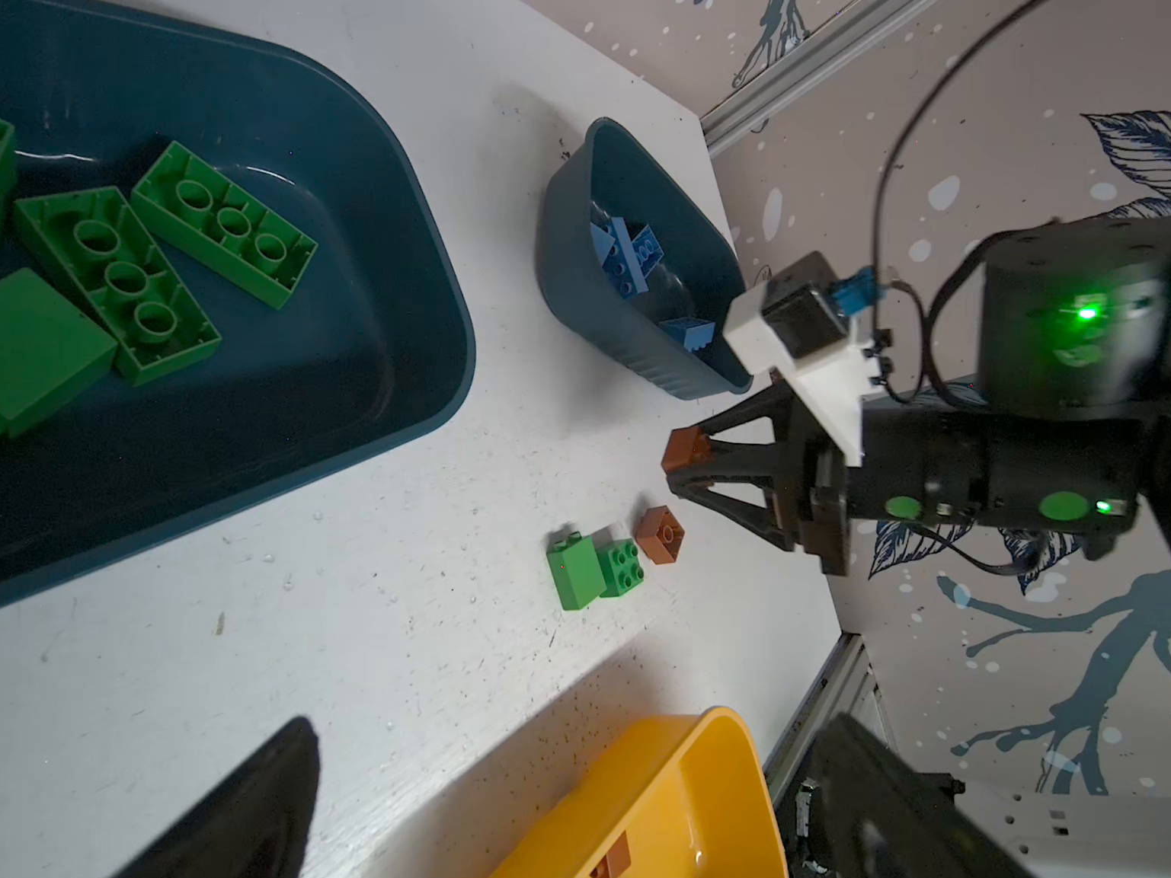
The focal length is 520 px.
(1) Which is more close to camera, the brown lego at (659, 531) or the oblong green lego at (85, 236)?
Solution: oblong green lego
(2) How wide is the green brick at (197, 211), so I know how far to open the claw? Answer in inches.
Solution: 1.4
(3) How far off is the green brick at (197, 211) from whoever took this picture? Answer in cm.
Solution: 21.7
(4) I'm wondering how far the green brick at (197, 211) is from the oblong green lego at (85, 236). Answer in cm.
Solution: 4.0
